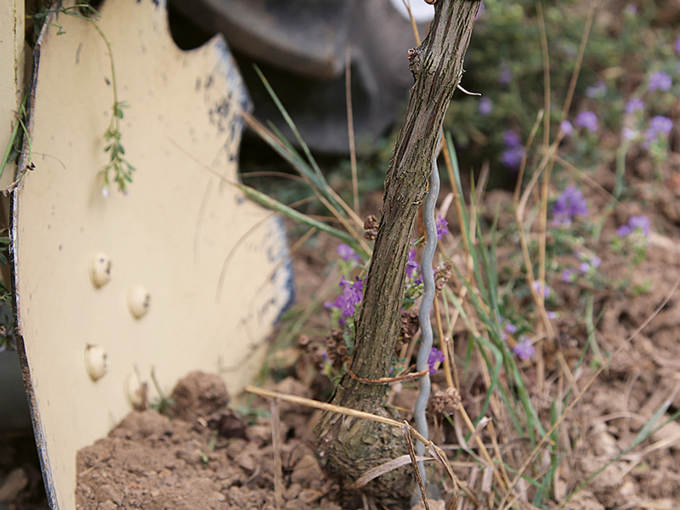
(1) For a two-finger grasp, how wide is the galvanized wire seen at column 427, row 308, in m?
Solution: About 0.006 m
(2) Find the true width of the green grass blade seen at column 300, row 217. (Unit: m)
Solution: About 0.006 m
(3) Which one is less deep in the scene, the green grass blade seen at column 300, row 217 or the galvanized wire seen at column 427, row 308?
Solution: The galvanized wire
